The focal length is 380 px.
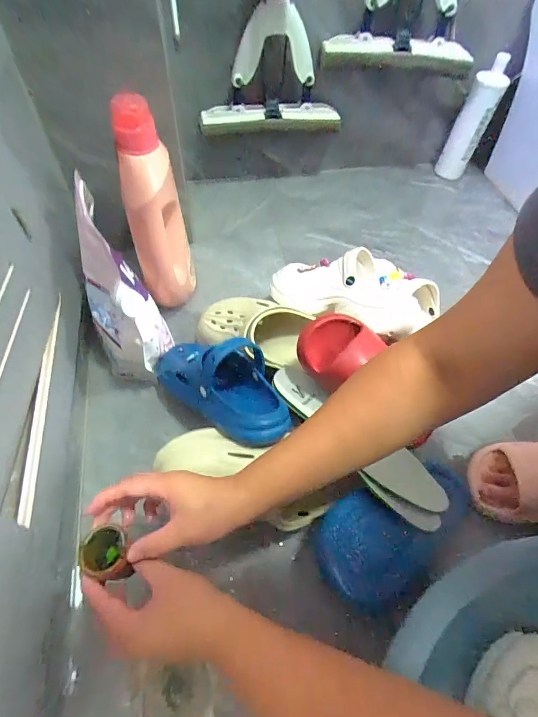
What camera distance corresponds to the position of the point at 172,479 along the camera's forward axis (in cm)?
35.4

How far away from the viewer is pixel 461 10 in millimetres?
775

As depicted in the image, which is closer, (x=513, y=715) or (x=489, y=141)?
(x=513, y=715)

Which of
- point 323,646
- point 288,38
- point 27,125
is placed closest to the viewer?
point 323,646

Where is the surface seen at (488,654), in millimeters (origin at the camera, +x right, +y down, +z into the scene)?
(251, 338, 430)

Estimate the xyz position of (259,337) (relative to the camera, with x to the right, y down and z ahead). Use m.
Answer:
(-0.016, -0.036, 0.633)

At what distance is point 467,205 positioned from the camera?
0.975 m

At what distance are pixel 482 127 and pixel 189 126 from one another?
72.4cm

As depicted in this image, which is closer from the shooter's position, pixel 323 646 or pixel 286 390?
pixel 323 646

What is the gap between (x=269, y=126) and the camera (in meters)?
0.882

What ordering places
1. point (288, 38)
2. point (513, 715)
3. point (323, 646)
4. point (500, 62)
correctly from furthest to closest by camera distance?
point (500, 62), point (288, 38), point (513, 715), point (323, 646)

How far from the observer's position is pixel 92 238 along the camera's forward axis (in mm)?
472

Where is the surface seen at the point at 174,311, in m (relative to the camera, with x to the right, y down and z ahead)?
(-0.180, -0.090, 0.720)

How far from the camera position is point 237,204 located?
1082 millimetres

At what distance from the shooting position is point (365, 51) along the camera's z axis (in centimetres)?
80.6

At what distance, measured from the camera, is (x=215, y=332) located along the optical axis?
63.1cm

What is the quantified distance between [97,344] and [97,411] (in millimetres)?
115

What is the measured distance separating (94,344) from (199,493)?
1.248 ft

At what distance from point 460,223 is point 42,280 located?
92.6 cm

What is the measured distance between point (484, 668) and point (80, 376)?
0.640m

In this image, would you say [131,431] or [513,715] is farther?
[131,431]

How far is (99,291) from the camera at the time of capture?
53.2 centimetres

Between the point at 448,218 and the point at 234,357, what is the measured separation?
0.782 meters
